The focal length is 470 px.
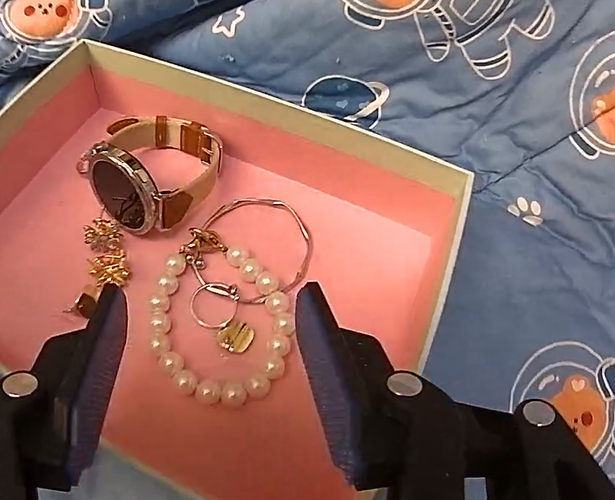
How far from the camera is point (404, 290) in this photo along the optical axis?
210 mm

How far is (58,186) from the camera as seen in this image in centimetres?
21.2

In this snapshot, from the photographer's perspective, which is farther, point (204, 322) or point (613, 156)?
point (613, 156)

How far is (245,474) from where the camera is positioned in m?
0.164

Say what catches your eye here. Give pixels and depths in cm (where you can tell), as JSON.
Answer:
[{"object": "watch", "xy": [134, 191], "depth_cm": 18.3}, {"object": "thin bangle", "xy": [272, 228]}, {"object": "pink-lined box", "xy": [446, 244], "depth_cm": 18.0}, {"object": "heart charm", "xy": [233, 328], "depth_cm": 19.1}, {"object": "pearl bracelet", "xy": [210, 386]}]

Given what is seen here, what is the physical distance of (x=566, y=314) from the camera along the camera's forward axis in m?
0.211

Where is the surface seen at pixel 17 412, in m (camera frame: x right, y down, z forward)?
(-0.047, 0.030, 0.066)

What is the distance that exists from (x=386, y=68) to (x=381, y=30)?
0.022 metres

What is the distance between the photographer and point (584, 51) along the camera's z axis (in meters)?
0.198

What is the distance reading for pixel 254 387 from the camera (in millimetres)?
178

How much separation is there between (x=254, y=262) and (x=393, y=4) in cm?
14.2

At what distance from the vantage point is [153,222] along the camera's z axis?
193 millimetres

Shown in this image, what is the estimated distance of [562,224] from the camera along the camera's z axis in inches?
9.20

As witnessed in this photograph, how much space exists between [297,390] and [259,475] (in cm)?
3.7

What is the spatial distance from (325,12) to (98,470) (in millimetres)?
236

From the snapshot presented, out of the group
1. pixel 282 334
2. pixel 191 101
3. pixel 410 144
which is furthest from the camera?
pixel 410 144

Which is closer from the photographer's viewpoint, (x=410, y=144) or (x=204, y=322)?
(x=204, y=322)

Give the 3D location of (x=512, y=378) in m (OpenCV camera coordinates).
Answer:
(0.094, 0.060, 0.193)
